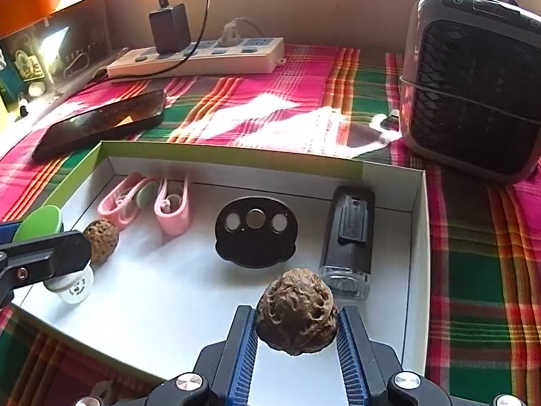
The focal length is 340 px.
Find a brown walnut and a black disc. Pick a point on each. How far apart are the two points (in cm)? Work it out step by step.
Brown walnut: at (297, 310), depth ~ 10.4 cm
Black disc: at (256, 231), depth ~ 18.8 cm
Gap in the image plane ~ 3.3 cm
Depth gap = 18.8 - 10.4 = 8.4 cm
Straight-line distance = sqrt(gap in the image plane**2 + depth gap**2) = sqrt(3.3**2 + 8.4**2) = 9.0 cm
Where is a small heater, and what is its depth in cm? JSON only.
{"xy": [481, 79], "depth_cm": 18.3}
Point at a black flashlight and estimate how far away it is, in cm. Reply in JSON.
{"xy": [348, 229], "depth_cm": 17.9}
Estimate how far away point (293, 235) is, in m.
0.189
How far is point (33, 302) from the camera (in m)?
0.178
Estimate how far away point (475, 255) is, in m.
0.192
